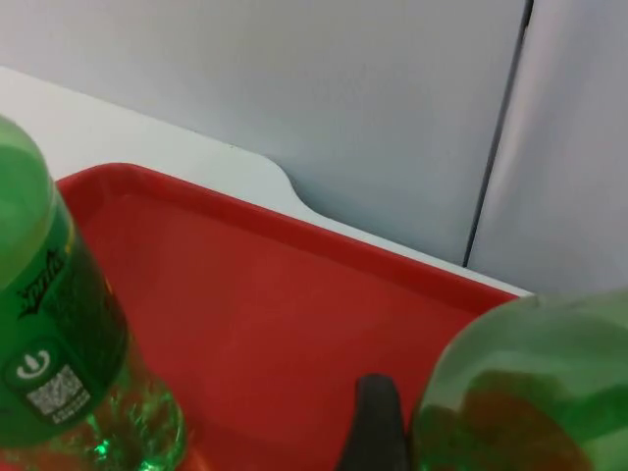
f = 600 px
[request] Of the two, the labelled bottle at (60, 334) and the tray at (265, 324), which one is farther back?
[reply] The tray
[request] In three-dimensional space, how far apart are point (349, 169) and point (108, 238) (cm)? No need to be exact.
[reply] 14 cm
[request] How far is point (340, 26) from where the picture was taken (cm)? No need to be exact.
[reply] 27 cm
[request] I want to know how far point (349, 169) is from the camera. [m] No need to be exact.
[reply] 0.34 m
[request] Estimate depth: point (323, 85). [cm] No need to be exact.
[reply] 31 cm
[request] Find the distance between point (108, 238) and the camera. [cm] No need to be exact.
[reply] 34 cm
